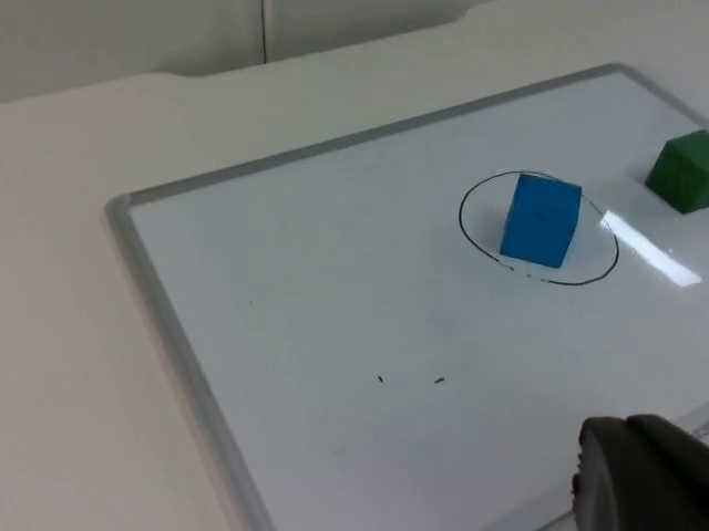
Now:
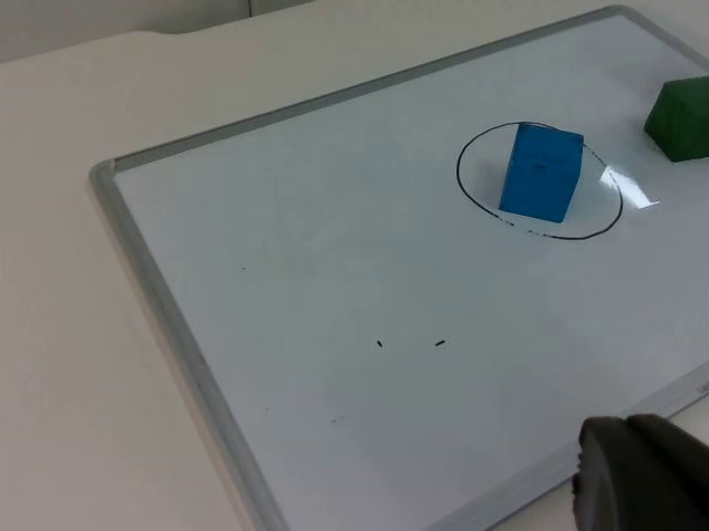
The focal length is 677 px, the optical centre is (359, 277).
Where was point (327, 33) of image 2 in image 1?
[339, 81]
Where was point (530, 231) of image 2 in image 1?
[528, 276]
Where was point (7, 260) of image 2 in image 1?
[22, 287]
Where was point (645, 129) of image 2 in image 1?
[647, 183]
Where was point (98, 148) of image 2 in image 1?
[115, 183]
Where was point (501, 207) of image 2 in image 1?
[501, 252]
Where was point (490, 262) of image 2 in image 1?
[489, 304]
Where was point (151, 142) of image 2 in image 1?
[166, 178]
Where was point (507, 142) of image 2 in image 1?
[509, 190]
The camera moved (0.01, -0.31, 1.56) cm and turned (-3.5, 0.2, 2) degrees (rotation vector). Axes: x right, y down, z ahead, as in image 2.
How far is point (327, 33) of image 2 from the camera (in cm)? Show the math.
In image 1: (339, 81)
Lens distortion: small
Corrected for the turn = (339, 81) rotated by (3.5, -0.2, -2) degrees = (329, 36)
Shift in y = 36 − 33 = 3 px, too small to triangulate
Depth by eye ≈ 70.3 cm
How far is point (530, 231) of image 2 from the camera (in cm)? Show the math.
In image 1: (528, 276)
Lens distortion: small
Corrected for the turn = (528, 276) rotated by (3.5, -0.2, -2) degrees = (525, 229)
Shift in x = 525 − 530 = -5 px, too small to triangulate
Depth by eye ≈ 52.5 cm
